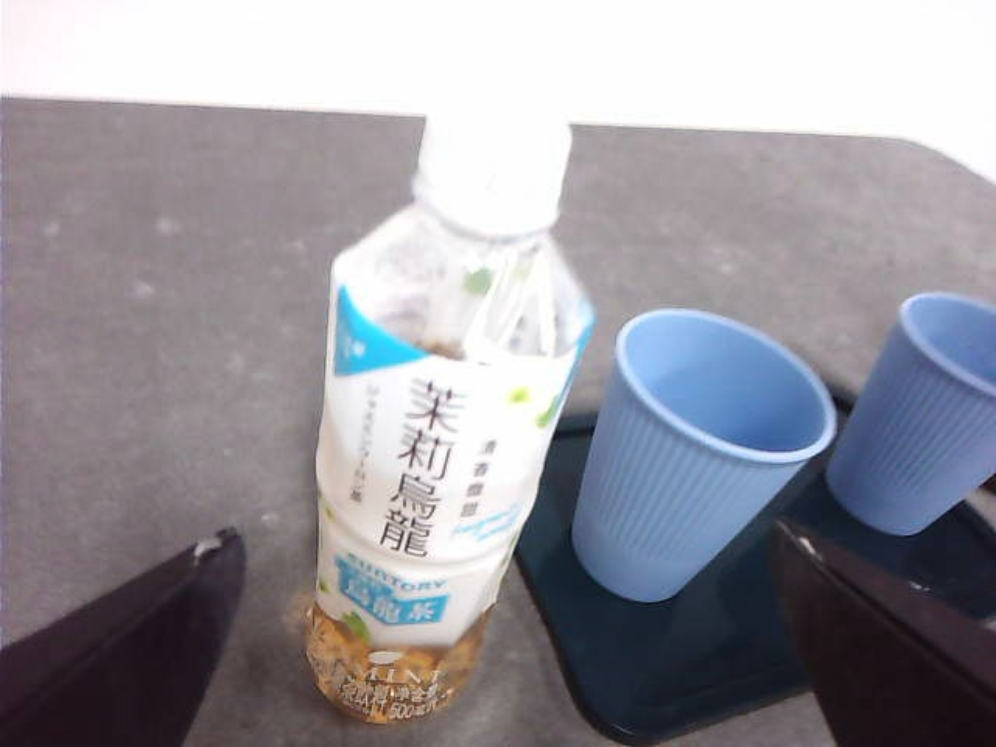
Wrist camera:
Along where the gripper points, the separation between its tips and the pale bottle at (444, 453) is 4.2 cm.
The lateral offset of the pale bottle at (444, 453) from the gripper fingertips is 1.6 cm left.
